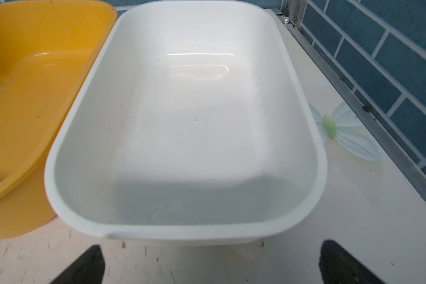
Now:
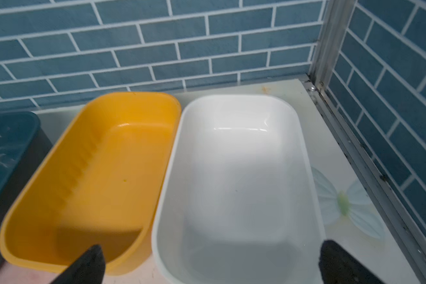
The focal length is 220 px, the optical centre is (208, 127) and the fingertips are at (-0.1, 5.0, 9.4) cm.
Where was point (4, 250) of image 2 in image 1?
out of view
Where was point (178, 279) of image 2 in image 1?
[90, 220]
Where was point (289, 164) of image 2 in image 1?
[264, 88]
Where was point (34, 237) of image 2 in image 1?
out of view
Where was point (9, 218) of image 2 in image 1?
out of view
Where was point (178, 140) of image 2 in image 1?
[105, 52]
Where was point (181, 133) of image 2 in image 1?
[113, 45]
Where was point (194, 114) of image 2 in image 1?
[136, 26]
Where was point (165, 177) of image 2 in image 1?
[77, 97]
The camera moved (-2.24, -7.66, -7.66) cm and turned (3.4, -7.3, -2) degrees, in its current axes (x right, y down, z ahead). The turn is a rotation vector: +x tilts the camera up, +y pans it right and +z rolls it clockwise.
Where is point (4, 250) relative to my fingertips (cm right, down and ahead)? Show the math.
Same point in image 1: out of view, so can't triangulate
Estimated depth ≈ 21.6 cm
Right of the camera ≈ -20.3 cm
Down from the camera ≈ 11.3 cm
From the fingertips = (right, down, depth) - fingertips = (-20.3, 11.3, 21.6) - (-0.1, 5.0, 9.4) = (-20.2, 6.3, 12.2) cm
Between the fingers? no
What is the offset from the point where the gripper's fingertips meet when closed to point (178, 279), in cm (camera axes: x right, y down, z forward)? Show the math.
Same point in image 1: (90, 220)
Lens distortion: small
With the camera's turn undone = (90, 220) rotated by (-3.4, 7.3, 2) degrees = (118, 226)
Shift in x = 118 - 178 = -60 px
Pixels from centre = 118 - 208 = -90 px
Depth = (focal length · move right - pixels from centre · move ahead) / shift = (220 · (-2.24) - (-90) · (-7.66)) / (-60) = (-492.8 - 689.4) / (-60) = -1182.2 / (-60) = 19.7 cm
Right of the camera ≈ -2.7 cm
Down from the camera ≈ 12.8 cm
From the fingertips = (right, down, depth) - fingertips = (-2.7, 12.8, 19.7) - (-0.1, 5.0, 9.4) = (-2.6, 7.8, 10.3) cm
Between the fingers? no
